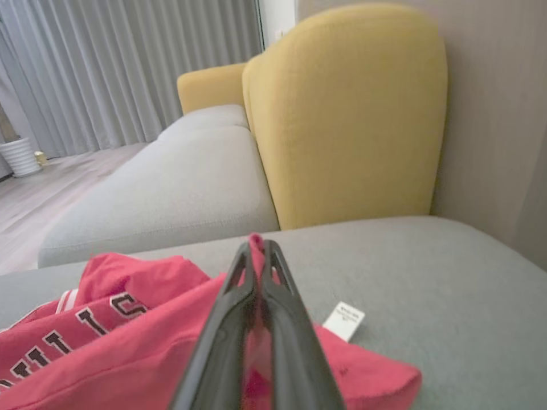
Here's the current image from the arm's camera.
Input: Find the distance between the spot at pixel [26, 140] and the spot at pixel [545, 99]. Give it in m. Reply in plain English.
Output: Straight line: 3.89 m.
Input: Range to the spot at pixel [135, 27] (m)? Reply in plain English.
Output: About 3.14 m.
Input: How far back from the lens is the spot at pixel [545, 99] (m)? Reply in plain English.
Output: I'd estimate 0.36 m.
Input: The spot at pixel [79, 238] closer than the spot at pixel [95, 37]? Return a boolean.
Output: true
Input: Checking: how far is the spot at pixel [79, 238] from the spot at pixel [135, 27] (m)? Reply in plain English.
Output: Looks like 3.45 m.
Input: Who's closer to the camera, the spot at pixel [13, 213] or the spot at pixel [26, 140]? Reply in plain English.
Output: That's the spot at pixel [13, 213].
